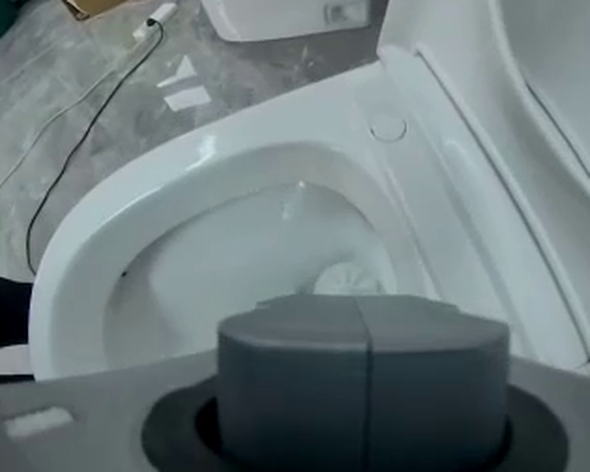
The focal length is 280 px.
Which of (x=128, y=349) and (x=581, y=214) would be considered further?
(x=128, y=349)

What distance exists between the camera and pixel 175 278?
16.25 inches

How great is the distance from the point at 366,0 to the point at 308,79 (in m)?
0.365

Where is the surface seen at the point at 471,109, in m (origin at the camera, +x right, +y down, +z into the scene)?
(0.136, -0.098, 0.179)

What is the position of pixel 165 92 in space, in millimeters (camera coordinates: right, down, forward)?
(-470, -484, 899)

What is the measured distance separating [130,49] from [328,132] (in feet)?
4.183

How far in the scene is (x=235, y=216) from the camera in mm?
375

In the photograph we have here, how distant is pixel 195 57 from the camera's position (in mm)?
925

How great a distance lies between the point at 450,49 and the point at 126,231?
0.365 meters

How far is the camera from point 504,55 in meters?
0.110

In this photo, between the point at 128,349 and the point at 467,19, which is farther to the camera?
the point at 128,349

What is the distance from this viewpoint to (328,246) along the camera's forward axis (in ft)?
1.397

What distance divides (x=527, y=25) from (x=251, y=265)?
0.433 meters

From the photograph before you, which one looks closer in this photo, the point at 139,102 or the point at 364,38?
the point at 364,38

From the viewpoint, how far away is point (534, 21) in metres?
0.107

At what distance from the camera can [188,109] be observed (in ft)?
2.814

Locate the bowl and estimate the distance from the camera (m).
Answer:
(118,250), 0.314 m

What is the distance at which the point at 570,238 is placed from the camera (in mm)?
127
